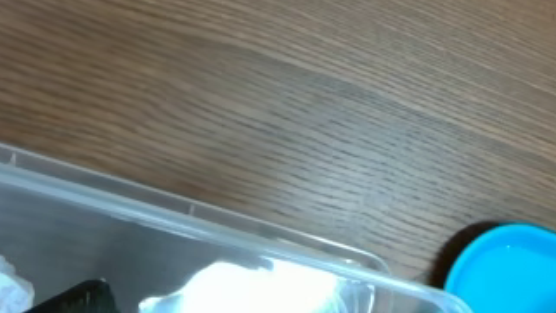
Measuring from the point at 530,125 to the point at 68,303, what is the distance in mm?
317

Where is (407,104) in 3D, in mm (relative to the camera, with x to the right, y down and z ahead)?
(78, -31, 330)

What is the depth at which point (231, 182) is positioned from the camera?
1.035 ft

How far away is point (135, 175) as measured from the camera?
310mm

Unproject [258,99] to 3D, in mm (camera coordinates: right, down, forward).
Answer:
(-9, -32, 319)

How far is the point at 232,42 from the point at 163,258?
0.12m

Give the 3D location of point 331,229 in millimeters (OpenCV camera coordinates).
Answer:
(31, 41, 321)

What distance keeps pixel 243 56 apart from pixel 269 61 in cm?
1.4

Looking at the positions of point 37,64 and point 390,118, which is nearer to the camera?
point 37,64

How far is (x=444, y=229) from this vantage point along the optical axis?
0.33 m

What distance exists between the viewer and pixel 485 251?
0.33m

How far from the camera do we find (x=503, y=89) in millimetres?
339

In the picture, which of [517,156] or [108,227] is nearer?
[108,227]

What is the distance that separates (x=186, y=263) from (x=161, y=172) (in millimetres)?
49

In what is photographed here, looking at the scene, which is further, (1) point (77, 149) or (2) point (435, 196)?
(2) point (435, 196)

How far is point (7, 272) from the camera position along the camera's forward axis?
264 millimetres

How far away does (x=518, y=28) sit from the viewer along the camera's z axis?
13.47 inches

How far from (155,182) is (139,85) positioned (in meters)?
0.05

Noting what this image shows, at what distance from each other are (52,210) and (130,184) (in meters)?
0.04

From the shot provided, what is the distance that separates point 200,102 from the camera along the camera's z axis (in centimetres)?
31.5

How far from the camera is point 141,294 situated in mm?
303
